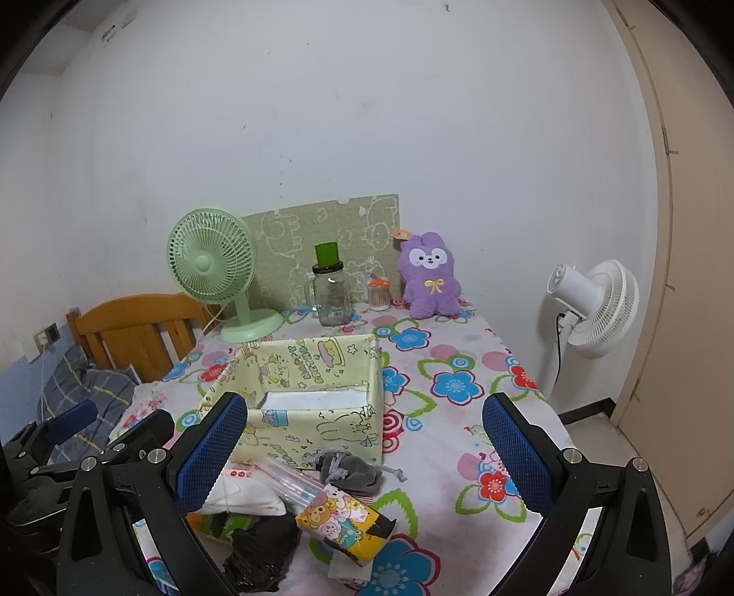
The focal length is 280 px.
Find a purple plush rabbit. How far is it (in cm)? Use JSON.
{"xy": [426, 262], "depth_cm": 63.5}
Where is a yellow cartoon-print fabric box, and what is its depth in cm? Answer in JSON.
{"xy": [314, 363], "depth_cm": 39.7}
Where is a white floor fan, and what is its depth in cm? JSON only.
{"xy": [602, 299], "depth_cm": 54.7}
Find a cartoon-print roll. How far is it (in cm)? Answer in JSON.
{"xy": [340, 520], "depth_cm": 18.5}
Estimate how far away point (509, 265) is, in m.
0.731
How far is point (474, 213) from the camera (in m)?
0.681
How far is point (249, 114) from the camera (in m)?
0.571
